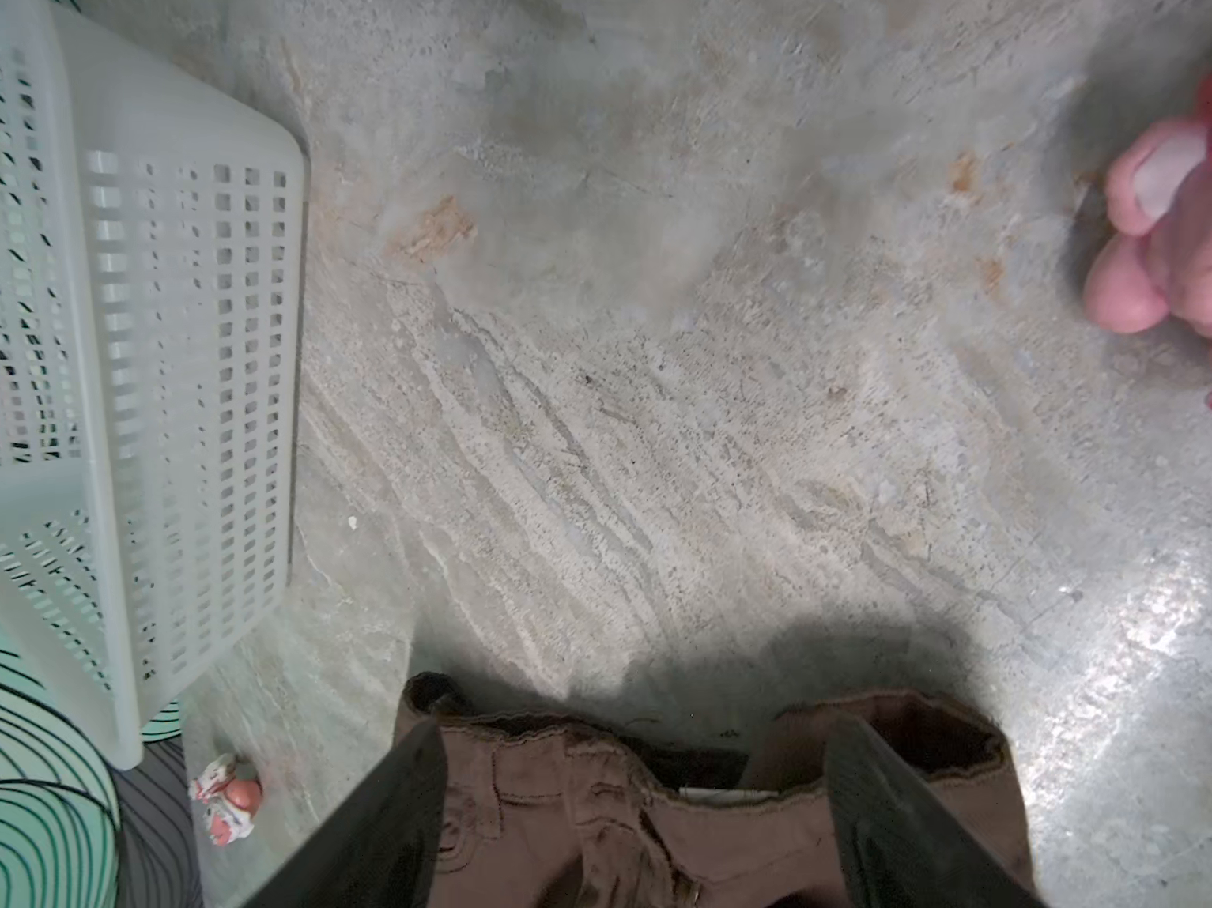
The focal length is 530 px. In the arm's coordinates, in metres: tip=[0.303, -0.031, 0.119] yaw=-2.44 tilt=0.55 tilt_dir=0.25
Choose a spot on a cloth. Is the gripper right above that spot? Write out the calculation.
Cloth: pixel (573, 838)
Where the gripper would land: (778, 523)
Gap right in the picture: about -0.084 m
Gap up in the picture: about -0.160 m
Picture right, in the arm's axes = (cos(yaw), sin(yaw)) = (cos(-2.44), sin(-2.44)) = (-0.764, -0.645)
Picture up, in the arm's axes = (-sin(yaw), cos(yaw)) = (0.645, -0.764)
Move = gap right * picture right + gap up * picture up = -0.084 * (-0.764, -0.645) + (-0.160) * (0.645, -0.764) = (-0.039, 0.176) m
Target = tip + move = (0.303, -0.031) + (-0.039, 0.176) = (0.264, 0.145) m
Length of the move = sqrt((-0.039)^2 + 0.176^2) = 0.180 m
Lined up (within 0.02 m)? 0.180 >= 0.02, so no
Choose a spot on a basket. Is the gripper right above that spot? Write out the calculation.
Basket: pixel (77, 197)
Where the gripper would land: (778, 523)
Gap right in the picture: about -0.201 m
Gap up in the picture: about 0.104 m
Picture right, in the arm's axes = (cos(yaw), sin(yaw)) = (cos(-2.44), sin(-2.44)) = (-0.764, -0.645)
Picture up, in the arm's axes = (-sin(yaw), cos(yaw)) = (0.645, -0.764)
Move = gap right * picture right + gap up * picture up = -0.201 * (-0.764, -0.645) + 0.104 * (0.645, -0.764) = (0.221, 0.050) m
Target = tip + move = (0.303, -0.031) + (0.221, 0.050) = (0.524, 0.019) m
Length of the move = sqrt(0.221^2 + 0.050^2) = 0.227 m
Lined up (within 0.02 m)? 0.227 >= 0.02, so no
